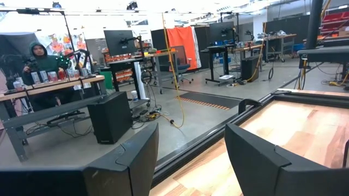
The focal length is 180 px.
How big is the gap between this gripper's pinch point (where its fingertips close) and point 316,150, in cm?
39.7

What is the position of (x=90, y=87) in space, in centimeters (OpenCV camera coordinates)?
(-134.3, -19.5, 275.4)

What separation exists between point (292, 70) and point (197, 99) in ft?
8.356

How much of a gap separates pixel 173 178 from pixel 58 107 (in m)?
2.615

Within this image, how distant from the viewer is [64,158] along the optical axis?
2132 mm

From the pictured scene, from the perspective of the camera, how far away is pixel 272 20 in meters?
4.864

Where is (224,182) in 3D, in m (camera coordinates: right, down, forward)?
(0.090, 0.156, 0.330)

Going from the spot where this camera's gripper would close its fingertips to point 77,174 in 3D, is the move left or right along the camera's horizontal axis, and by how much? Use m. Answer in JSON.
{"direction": "left", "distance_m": 0.030}

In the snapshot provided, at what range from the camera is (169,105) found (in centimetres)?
340.4

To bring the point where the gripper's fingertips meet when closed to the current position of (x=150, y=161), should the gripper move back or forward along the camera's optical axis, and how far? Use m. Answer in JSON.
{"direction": "back", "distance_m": 0.027}

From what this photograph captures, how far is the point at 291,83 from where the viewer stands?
324.6 cm

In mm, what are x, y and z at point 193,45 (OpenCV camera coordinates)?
(455, -1434, 4651)

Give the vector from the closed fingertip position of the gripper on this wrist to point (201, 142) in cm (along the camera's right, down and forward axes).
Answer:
(5.4, 9.0, 33.5)

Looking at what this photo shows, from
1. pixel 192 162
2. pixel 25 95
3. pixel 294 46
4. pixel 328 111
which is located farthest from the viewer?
pixel 294 46

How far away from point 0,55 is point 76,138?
1633 mm

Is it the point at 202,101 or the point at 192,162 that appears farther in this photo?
the point at 202,101

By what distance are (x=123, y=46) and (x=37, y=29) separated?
1803mm

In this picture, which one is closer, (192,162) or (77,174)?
(77,174)

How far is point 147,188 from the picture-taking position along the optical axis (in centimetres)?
8.0

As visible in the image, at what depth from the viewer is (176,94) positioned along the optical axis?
13.332 feet

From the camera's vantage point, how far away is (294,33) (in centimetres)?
440.7

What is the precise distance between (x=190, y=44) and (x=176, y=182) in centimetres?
458.8

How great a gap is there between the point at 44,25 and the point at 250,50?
13.611 ft

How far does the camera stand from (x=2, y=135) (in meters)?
3.041

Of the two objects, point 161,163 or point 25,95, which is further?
point 25,95

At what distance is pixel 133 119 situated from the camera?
3038 mm

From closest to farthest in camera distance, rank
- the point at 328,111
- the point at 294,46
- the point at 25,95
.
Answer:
the point at 328,111, the point at 25,95, the point at 294,46
